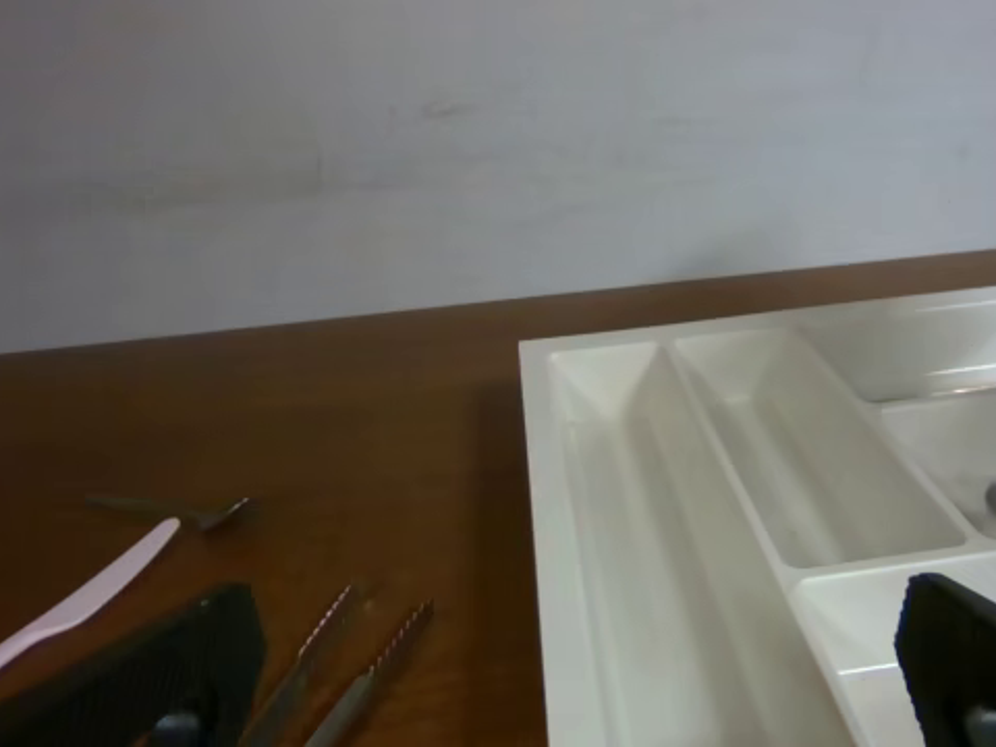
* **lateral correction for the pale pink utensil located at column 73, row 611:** left
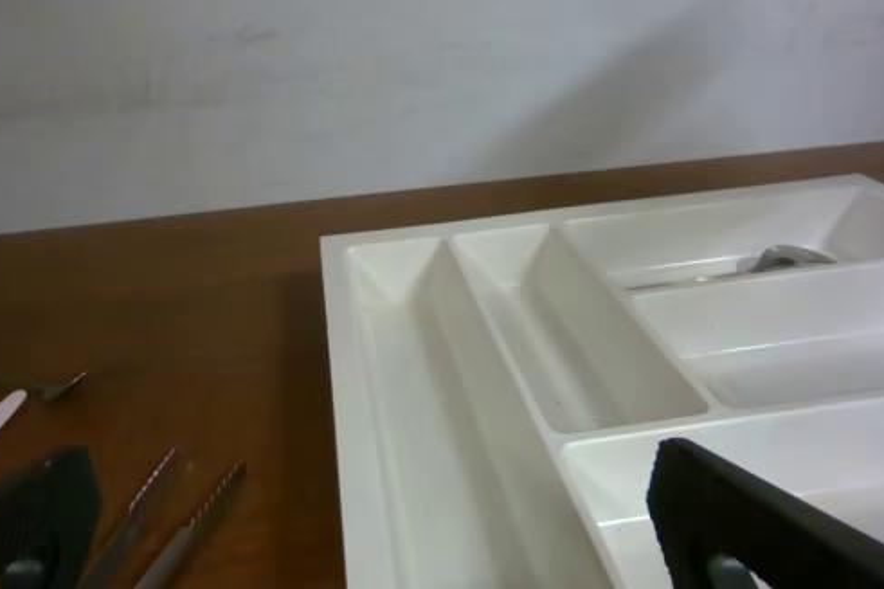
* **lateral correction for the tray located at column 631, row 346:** right
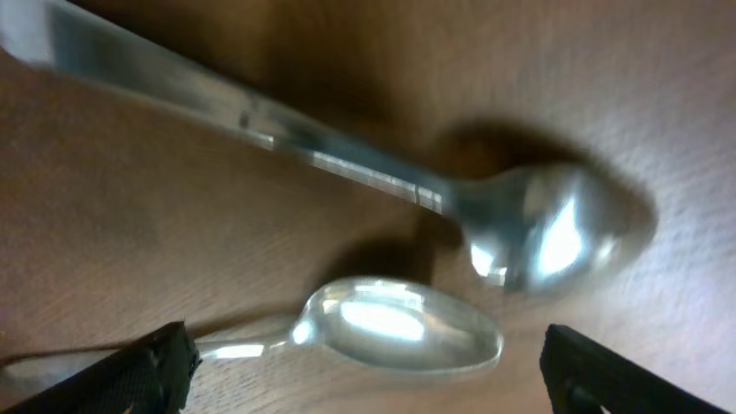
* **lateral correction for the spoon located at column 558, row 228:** right
